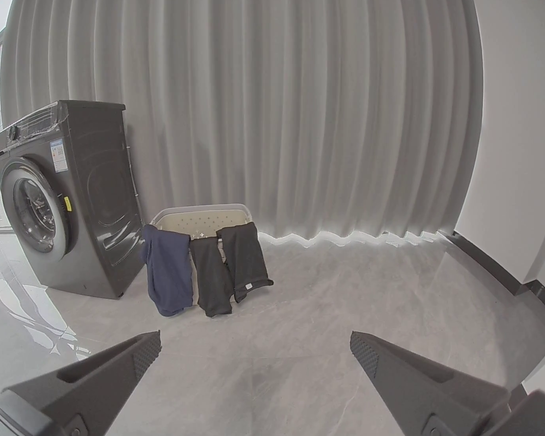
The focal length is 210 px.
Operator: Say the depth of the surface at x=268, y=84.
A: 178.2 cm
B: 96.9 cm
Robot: B
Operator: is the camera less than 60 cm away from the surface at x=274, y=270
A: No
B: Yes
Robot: A
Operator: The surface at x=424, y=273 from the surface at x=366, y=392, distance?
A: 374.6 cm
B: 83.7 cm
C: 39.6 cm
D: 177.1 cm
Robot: B
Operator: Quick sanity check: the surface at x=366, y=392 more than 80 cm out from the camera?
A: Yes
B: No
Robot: B
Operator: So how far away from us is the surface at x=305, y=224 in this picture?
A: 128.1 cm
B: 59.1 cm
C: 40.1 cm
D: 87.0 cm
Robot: A
